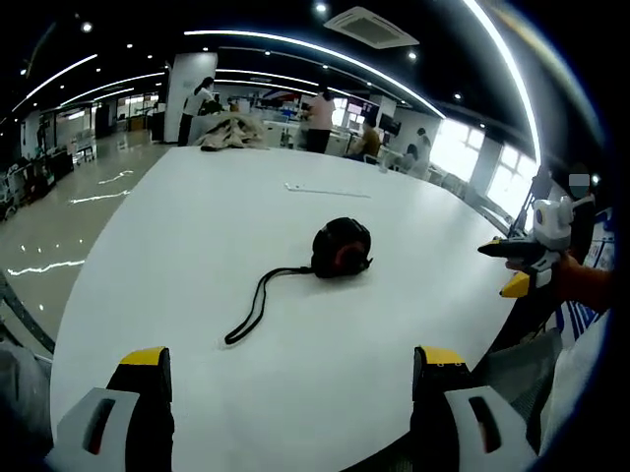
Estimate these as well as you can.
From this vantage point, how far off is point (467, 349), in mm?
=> I'd estimate 237 mm.
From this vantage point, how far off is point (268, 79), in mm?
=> I'd estimate 4844 mm.
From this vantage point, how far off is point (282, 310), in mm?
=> I'd estimate 253 mm.
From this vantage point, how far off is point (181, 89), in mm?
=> I'd estimate 3408 mm.
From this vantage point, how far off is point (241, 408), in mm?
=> I'd estimate 148 mm.
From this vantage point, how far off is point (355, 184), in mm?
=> I'd estimate 776 mm.
